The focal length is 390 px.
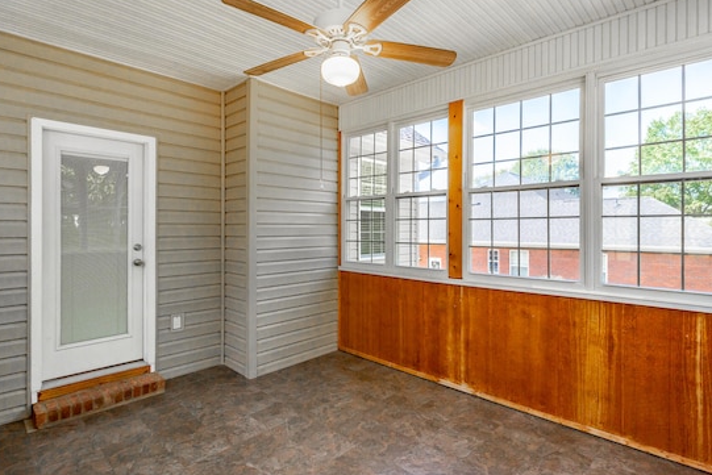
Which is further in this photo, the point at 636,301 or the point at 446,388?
the point at 446,388

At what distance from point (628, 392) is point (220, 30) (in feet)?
12.3

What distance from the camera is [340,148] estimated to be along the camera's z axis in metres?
4.48

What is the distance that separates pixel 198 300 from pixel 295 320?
0.97 metres

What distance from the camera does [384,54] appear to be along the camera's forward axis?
2.13 m

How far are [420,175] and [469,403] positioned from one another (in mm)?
2059

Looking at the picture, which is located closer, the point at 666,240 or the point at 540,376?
the point at 666,240

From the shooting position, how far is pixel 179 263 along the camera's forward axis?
375cm

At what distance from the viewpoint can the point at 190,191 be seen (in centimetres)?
380

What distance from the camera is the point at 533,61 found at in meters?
2.96

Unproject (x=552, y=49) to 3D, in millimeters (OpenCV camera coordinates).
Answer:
(1474, -1415, 2872)

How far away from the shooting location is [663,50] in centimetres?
242

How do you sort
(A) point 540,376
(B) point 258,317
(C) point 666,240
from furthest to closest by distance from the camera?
(B) point 258,317
(A) point 540,376
(C) point 666,240

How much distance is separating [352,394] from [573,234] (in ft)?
7.15

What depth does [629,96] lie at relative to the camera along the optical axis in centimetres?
261

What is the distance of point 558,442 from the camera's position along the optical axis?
2642 mm

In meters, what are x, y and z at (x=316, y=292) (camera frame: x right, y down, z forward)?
(-0.43, 0.60, 4.32)

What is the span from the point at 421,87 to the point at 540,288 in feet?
6.87

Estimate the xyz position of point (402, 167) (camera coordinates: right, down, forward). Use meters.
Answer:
(0.47, -0.72, 3.99)

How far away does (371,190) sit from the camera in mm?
4307

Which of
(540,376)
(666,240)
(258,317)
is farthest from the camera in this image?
(258,317)

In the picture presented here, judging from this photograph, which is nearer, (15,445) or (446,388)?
(15,445)

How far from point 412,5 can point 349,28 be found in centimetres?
84
